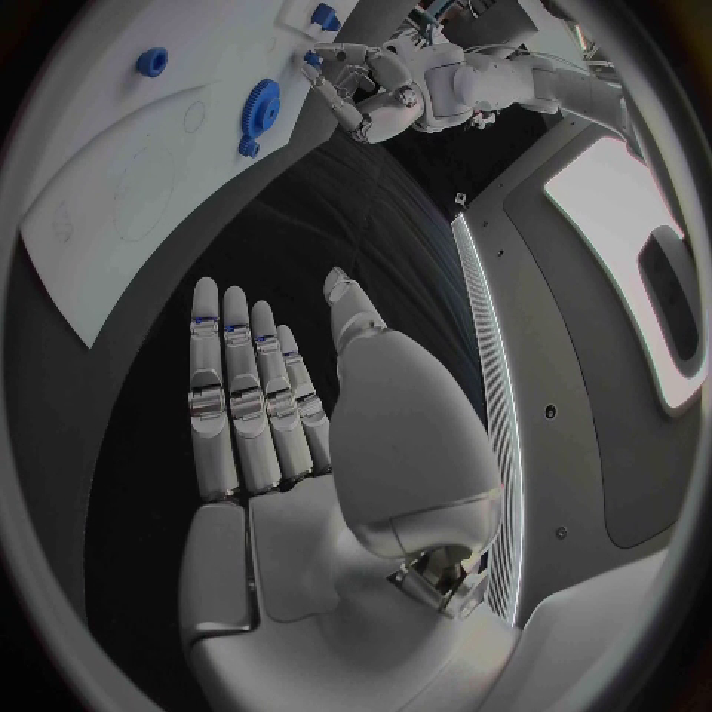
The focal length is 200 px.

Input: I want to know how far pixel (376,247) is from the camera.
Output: 1.03 m.
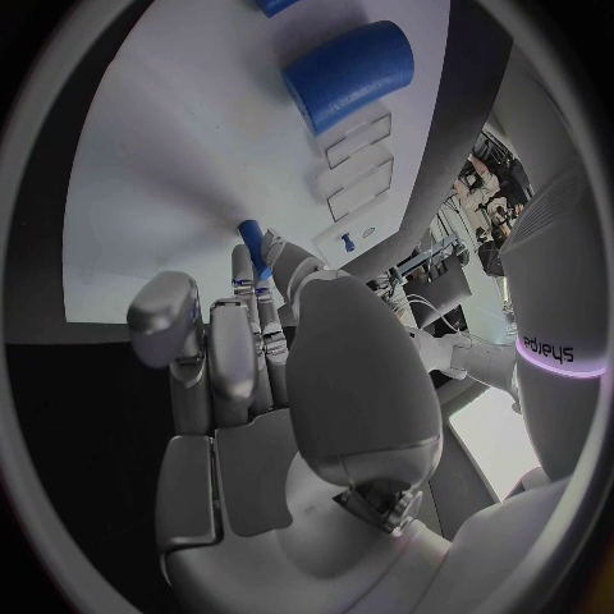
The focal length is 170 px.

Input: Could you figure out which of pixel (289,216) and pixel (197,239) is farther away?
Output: Pixel (289,216).
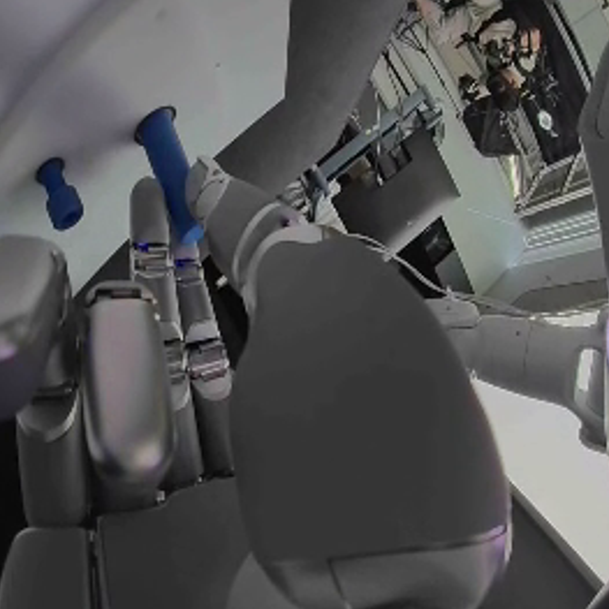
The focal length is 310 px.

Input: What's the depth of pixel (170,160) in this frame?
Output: 0.12 m.
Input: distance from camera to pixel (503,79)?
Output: 1.92 m.
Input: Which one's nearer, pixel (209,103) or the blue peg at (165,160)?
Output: The blue peg at (165,160).
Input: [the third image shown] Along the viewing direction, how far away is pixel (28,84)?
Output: 0.06 m.
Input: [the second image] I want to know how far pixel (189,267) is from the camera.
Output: 0.14 m.
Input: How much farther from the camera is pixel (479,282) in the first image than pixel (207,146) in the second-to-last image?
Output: 1.89 m.
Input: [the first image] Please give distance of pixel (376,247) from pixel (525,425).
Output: 1.52 m.
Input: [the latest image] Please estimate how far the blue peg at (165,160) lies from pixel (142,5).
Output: 0.05 m.
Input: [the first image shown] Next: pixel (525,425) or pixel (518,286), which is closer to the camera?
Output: Pixel (525,425).
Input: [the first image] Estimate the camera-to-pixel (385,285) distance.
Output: 0.98 m.
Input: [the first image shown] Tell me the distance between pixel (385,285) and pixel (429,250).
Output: 0.95 m.
